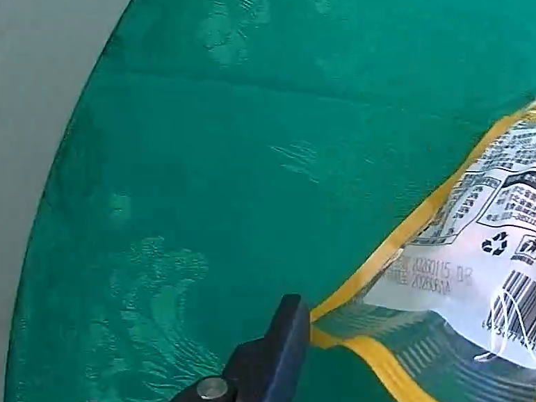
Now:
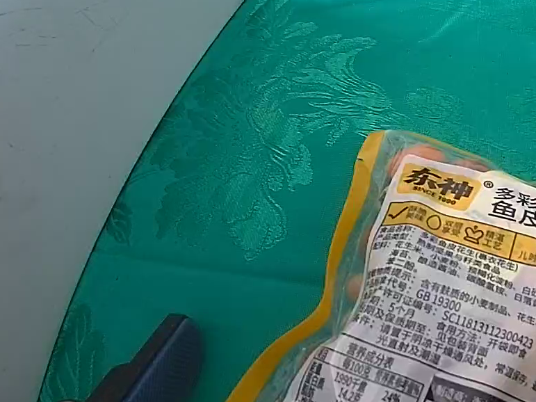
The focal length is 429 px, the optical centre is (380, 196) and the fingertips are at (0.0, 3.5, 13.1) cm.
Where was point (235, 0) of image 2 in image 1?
out of view
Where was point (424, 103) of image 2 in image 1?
out of view
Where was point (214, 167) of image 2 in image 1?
[193, 9]
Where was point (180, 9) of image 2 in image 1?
out of view
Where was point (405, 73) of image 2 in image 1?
out of view
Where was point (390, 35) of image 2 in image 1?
out of view
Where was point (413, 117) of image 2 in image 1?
out of view
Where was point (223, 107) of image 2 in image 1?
out of view
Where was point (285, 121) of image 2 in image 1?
out of view
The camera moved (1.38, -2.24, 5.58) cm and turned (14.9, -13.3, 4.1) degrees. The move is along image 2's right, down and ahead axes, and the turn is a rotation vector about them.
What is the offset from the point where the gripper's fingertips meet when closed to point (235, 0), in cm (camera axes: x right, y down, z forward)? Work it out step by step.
Match in image 1: out of view, so can't triangulate
Depth by eye ≈ 20.9 cm
Right of the camera ≈ -8.0 cm
Down from the camera ≈ -10.8 cm
From the fingertips = (right, down, depth) − fingertips = (-8.0, -10.8, 20.9) − (0.0, 3.5, 13.1) = (-8.0, -14.3, 7.8) cm
Between the fingers? no
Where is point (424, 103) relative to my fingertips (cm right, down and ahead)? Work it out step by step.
Match in image 1: out of view, so can't triangulate
Depth by eye ≈ 16.6 cm
Right of the camera = (x − centre x) × depth ÷ focal length = (424 − 380) × 16.6 ÷ 429 = 1.7 cm
Down from the camera = (y − centre y) × depth ÷ focal length = (103 − 196) × 16.6 ÷ 429 = -3.6 cm
From the fingertips = (right, down, depth) − fingertips = (1.7, -3.6, 16.6) − (0.0, 3.5, 13.1) = (1.7, -7.1, 3.5) cm
Between the fingers? no
